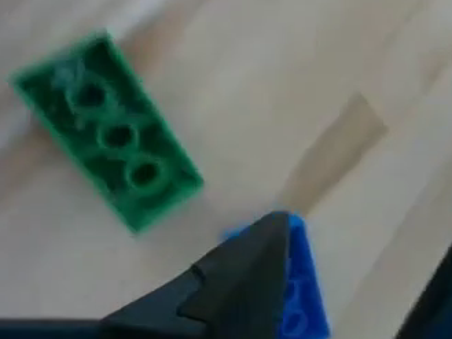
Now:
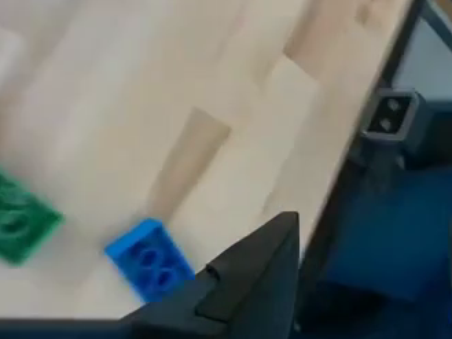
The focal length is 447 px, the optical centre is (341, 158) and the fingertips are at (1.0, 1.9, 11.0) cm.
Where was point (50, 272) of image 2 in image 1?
[164, 252]
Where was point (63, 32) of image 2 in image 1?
out of view
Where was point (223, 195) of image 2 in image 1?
[361, 205]
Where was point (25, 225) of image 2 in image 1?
[155, 180]
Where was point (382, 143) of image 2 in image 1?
out of view
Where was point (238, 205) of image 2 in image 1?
[373, 221]
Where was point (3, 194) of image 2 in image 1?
[143, 131]
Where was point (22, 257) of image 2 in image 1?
[141, 222]
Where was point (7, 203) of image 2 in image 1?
[144, 144]
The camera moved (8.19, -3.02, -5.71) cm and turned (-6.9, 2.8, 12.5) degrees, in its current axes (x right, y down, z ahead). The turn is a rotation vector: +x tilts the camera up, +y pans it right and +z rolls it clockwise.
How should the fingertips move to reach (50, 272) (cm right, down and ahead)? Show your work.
Same point in image 1: (164, 252)
Lens distortion: small
With the camera's turn undone = (164, 252) rotated by (6.9, -2.8, -12.5) degrees = (162, 237)
Parallax in x = 162 − 50 = 112 px
Pixels from centre = 162 − 341 = -179 px
Depth = (focal length × move right − pixels from centre × move ahead) / parallax = (447 × 8.19 − (-179) × (-5.71)) / 112 = (3660.93 − 1022.09) / 112 = 2638.84 / 112 = 23.6 cm
Right of the camera ≈ -15.6 cm
Down from the camera ≈ 6.1 cm
Offset = (right, down, depth) − fingertips = (-15.6, 6.1, 23.6) − (1.0, 1.9, 11.0) = (-16.6, 4.2, 12.6) cm
If I closed now, would that point be between the fingertips? no
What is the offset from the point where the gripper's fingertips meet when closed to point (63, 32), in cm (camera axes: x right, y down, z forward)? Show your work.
Same point in image 1: out of view, so can't triangulate
Depth ≈ 24.0 cm
Right of the camera ≈ -15.1 cm
Down from the camera ≈ -6.9 cm
Offset = (right, down, depth) − fingertips = (-15.1, -6.9, 24.0) − (1.0, 1.9, 11.0) = (-16.1, -8.8, 13.0) cm
If I closed now, would that point be between the fingertips? no
